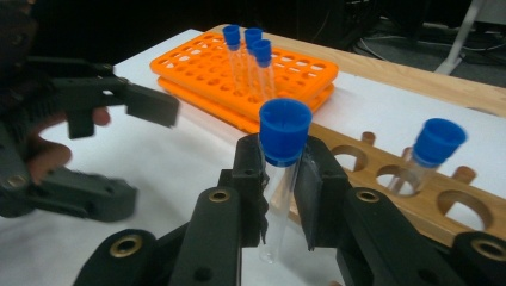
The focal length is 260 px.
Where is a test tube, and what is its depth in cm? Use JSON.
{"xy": [442, 137], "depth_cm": 11.1}
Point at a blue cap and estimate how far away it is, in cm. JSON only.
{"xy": [285, 113], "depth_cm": 7.8}
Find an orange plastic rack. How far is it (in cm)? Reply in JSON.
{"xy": [192, 68], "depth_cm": 34.9}
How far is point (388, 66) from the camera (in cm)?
41.7
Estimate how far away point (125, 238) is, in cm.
5.7
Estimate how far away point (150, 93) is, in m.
0.194
